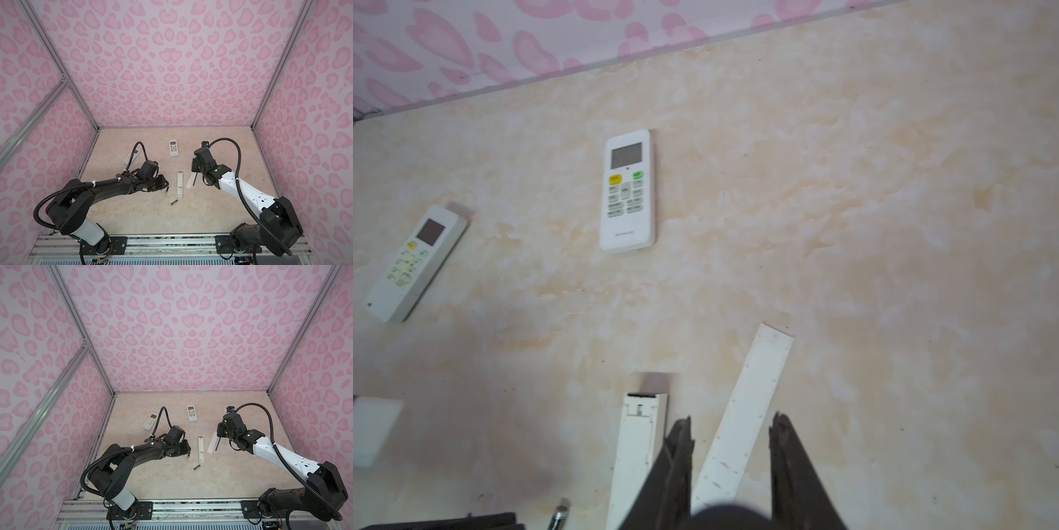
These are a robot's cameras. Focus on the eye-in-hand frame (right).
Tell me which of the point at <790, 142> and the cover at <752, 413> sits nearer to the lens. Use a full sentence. In the comparison between the point at <790, 142> and the cover at <752, 413>, the closer to the camera is the cover at <752, 413>.
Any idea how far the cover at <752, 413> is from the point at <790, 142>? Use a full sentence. Measured in 3D, the distance from the cover at <752, 413> to the point at <790, 142> is 24 centimetres.
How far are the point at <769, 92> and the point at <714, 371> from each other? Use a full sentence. Going straight from the point at <769, 92> to the point at <714, 371> covers 28 centimetres.
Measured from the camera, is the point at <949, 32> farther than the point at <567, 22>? no
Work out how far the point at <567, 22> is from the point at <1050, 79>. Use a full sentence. The point at <567, 22> and the point at <1050, 79> sit about 54 centimetres from each other.
